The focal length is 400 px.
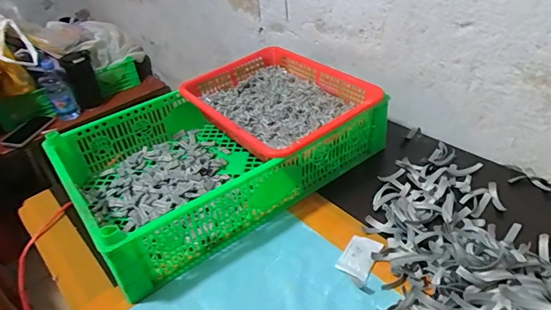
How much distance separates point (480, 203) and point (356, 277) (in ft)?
0.727

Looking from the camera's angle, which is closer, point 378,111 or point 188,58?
point 378,111

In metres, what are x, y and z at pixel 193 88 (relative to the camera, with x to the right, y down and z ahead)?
(-0.147, -0.120, 0.707)

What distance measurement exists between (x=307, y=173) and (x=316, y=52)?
0.339 metres

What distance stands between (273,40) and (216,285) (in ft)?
2.024

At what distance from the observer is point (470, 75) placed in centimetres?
60.5

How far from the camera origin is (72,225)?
0.590 metres

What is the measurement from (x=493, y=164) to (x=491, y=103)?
0.097 meters

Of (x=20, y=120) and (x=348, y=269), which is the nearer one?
(x=348, y=269)

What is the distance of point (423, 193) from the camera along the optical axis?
575 mm

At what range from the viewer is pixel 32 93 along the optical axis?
1.230m

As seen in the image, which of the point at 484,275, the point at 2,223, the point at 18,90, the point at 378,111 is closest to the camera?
the point at 484,275

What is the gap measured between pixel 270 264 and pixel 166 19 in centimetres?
105.0

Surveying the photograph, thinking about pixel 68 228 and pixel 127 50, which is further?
pixel 127 50

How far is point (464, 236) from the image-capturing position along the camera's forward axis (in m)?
0.498

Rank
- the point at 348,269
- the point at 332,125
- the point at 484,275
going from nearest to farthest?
the point at 484,275, the point at 348,269, the point at 332,125

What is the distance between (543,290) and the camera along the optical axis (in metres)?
0.425

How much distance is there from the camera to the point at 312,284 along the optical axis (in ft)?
1.558

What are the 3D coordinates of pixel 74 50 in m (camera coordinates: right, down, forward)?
(-0.637, -0.331, 1.250)

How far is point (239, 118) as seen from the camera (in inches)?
27.26

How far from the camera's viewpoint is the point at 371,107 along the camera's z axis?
0.602m

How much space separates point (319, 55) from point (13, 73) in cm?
92.6

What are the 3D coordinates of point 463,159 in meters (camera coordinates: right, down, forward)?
(0.303, 0.008, 0.638)
